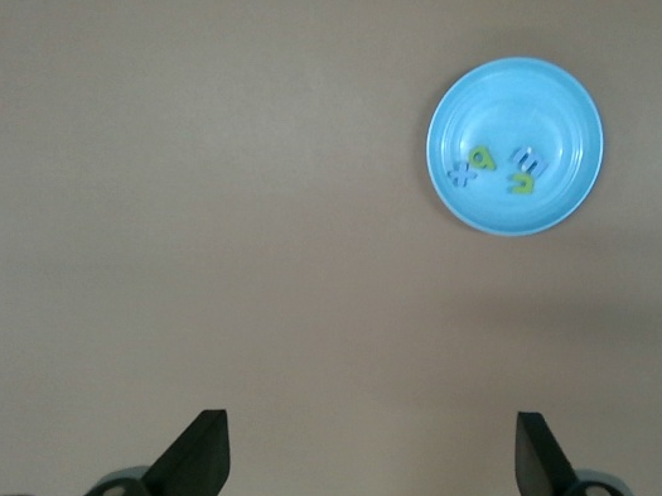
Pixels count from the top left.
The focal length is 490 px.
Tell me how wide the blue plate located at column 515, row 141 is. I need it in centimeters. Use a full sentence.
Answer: The real-world width of the blue plate located at column 515, row 141 is close to 19.8 cm.
